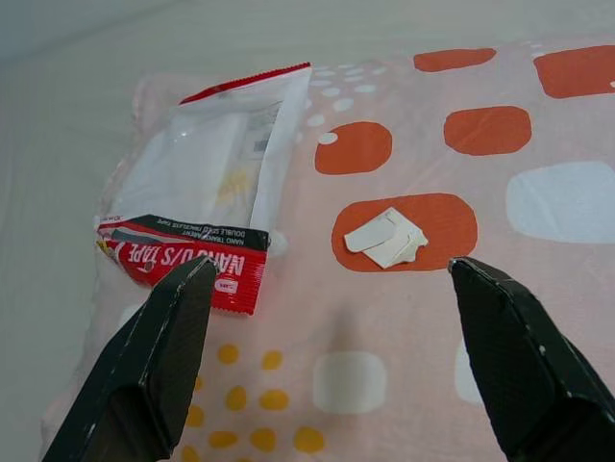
Question: What's the camera's distance to the red-edged tape packet at (208, 208)?
Answer: Roughly 0.241 meters.

Question: What's the camera's distance to the small white scrap at (387, 238)?
Answer: Roughly 0.216 meters.

Question: What's the camera's distance to point (595, 421)?
Answer: Roughly 0.061 meters.

Question: What's the camera's distance to point (12, 383)?
Answer: Roughly 0.394 meters.

Question: What's the camera's distance to point (536, 246)?
Answer: Roughly 0.195 meters.

Question: What's the camera's distance to point (169, 161)?
Answer: Roughly 0.271 meters.

